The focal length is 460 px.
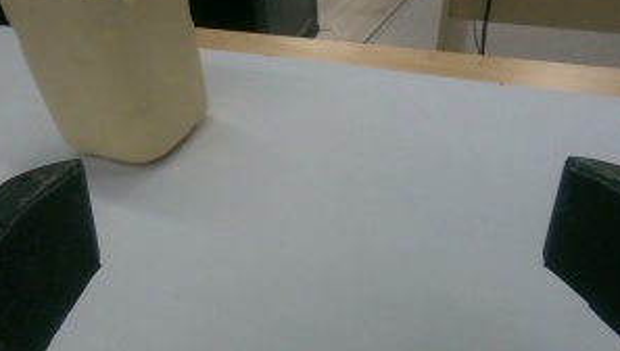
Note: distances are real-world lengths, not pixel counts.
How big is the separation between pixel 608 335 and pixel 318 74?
27.7 cm

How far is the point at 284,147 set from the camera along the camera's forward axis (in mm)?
300

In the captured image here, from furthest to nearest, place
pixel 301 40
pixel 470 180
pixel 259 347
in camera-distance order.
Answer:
pixel 301 40, pixel 470 180, pixel 259 347

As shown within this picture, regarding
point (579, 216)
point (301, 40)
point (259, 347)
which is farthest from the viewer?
point (301, 40)

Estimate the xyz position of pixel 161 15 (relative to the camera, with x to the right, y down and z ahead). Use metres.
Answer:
(-0.085, -0.091, 0.257)

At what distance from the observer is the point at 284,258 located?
8.74 inches

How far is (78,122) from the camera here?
27.7 centimetres

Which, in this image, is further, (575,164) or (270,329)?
(270,329)

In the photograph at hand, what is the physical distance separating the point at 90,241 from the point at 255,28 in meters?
1.693

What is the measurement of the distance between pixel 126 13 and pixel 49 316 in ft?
0.662

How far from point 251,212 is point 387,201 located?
0.075 metres

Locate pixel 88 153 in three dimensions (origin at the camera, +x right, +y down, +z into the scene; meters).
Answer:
(-0.149, -0.015, 0.299)

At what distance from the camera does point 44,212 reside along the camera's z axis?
72mm

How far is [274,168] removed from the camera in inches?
11.11

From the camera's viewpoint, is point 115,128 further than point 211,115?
No

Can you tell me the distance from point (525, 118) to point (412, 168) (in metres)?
0.096

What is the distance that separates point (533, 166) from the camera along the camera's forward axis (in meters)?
0.268

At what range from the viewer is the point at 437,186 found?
25.9 cm

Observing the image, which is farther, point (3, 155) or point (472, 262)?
point (3, 155)

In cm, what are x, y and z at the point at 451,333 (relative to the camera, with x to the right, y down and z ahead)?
(5.7, 6.3, 18.3)

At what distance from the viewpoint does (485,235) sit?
0.741ft

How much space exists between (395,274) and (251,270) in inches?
2.66

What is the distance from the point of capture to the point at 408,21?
250.7 centimetres
